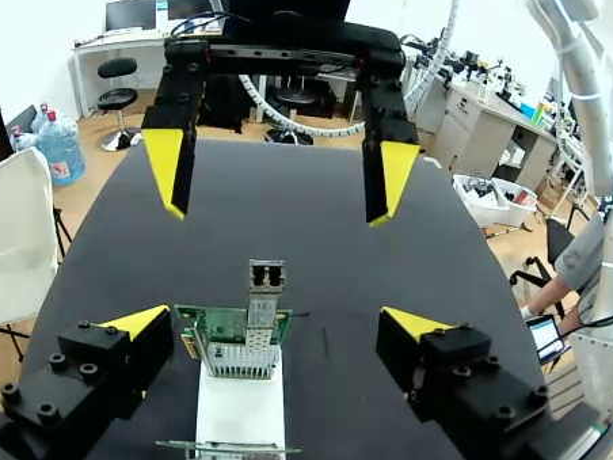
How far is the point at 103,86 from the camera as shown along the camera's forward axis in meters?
2.081

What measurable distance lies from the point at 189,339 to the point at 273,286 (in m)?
0.094

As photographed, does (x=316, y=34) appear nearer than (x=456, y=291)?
Yes

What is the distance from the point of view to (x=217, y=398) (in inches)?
8.77

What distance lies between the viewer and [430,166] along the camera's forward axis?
2.035 ft

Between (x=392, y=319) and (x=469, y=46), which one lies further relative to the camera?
(x=469, y=46)

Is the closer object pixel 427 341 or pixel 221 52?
pixel 427 341

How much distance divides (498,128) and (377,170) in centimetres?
199.1

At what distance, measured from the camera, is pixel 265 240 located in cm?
38.3

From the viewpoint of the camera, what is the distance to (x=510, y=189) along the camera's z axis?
1.850 m

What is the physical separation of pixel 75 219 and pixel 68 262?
1.355m

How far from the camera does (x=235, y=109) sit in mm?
1989

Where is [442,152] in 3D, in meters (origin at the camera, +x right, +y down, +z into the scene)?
(1.021, -0.544, 1.886)

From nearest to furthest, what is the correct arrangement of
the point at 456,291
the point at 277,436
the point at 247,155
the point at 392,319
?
the point at 392,319 < the point at 277,436 < the point at 456,291 < the point at 247,155

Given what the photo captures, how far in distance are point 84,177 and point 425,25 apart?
332.2 centimetres

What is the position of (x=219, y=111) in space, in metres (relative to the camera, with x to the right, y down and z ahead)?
(-0.669, -0.916, 2.009)

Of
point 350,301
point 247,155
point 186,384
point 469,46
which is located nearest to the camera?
point 186,384

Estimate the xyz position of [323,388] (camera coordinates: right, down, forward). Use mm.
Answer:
(21, 162, 259)

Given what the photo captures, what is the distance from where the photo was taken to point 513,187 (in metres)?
1.840

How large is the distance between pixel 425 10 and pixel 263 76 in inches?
73.85

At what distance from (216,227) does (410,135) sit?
0.306m

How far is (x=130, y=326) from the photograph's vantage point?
7.7cm

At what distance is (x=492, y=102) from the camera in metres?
1.645
